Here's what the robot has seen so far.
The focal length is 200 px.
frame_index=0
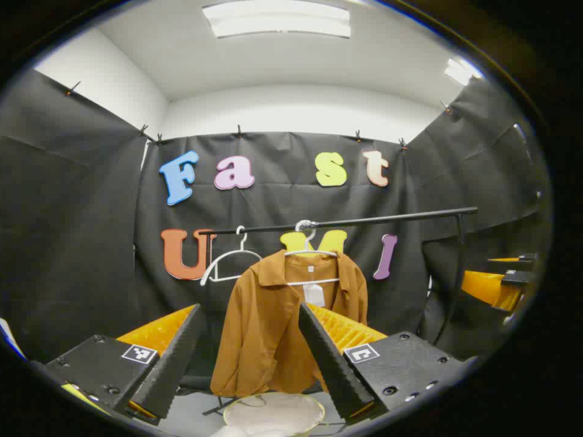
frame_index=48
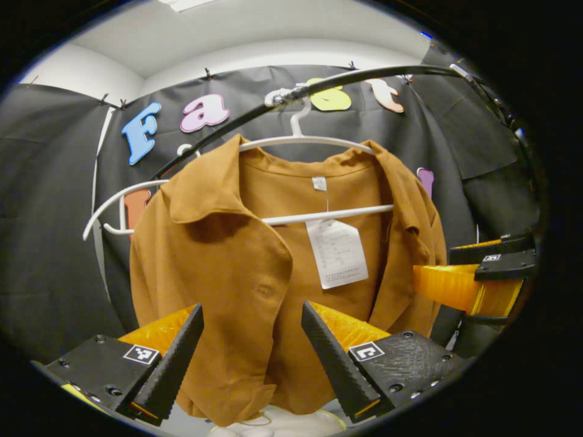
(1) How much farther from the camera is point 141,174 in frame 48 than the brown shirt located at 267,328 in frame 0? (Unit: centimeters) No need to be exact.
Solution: 17
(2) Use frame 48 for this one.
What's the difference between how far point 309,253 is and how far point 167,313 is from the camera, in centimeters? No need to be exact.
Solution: 7
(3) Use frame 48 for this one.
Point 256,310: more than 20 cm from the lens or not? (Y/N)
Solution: N
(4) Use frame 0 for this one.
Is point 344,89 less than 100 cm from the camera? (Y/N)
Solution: N
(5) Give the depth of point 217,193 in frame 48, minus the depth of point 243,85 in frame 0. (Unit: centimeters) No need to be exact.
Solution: -152
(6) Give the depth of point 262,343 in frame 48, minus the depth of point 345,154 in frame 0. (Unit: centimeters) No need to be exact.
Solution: -93
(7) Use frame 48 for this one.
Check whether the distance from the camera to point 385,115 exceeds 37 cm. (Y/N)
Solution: Y
